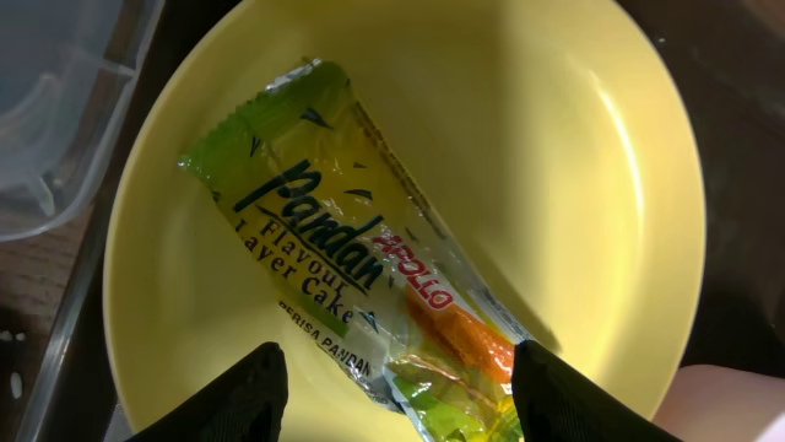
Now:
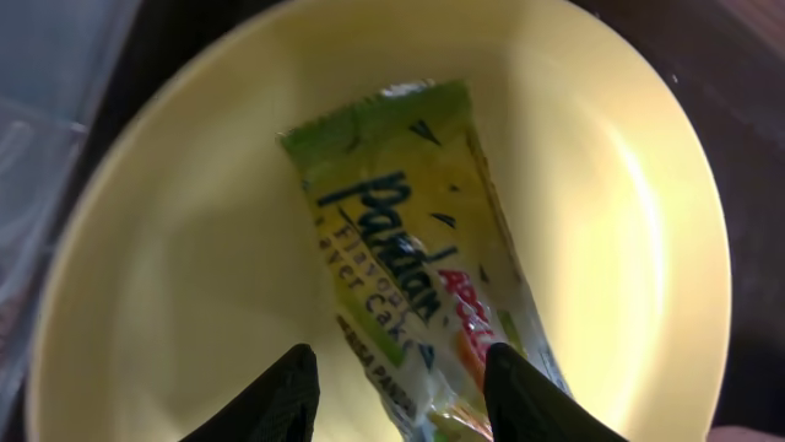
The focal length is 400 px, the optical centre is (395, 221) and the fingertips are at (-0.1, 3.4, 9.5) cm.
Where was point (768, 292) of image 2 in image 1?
[745, 242]
